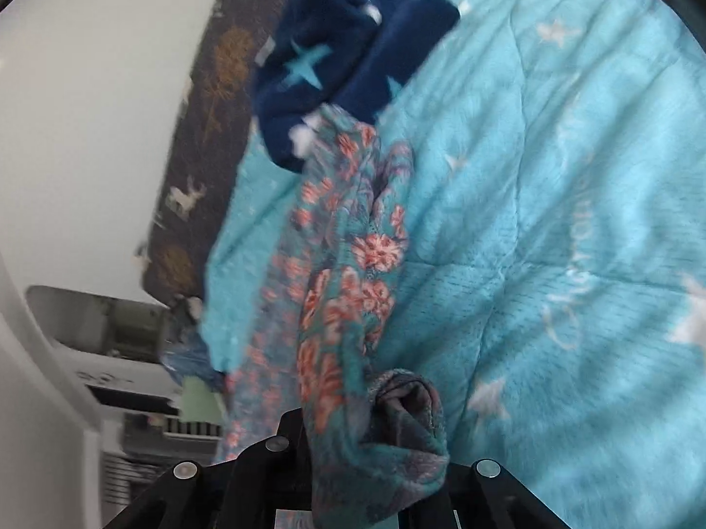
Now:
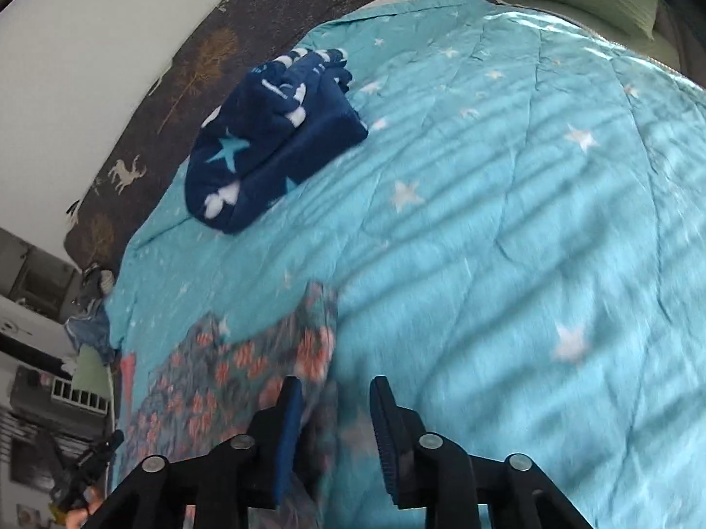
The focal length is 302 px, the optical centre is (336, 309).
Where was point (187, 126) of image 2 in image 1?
[232, 127]
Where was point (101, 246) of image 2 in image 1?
[180, 275]
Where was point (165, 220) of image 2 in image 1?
[240, 224]
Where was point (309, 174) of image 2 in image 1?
[412, 70]
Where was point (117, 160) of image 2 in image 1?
[171, 188]
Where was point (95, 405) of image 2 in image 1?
[210, 433]
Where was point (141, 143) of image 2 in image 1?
[190, 163]
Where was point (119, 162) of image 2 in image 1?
[174, 189]
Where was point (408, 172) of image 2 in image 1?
[540, 17]
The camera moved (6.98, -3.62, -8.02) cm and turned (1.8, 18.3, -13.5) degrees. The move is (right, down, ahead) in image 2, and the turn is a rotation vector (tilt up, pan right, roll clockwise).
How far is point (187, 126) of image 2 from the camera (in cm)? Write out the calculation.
Match in image 1: (232, 127)
Lens distortion: too large to triangulate
Depth by eye ≈ 75.9 cm
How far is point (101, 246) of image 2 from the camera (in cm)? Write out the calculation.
Match in image 1: (180, 275)
Lens distortion: too large to triangulate
Depth by eye ≈ 109.5 cm
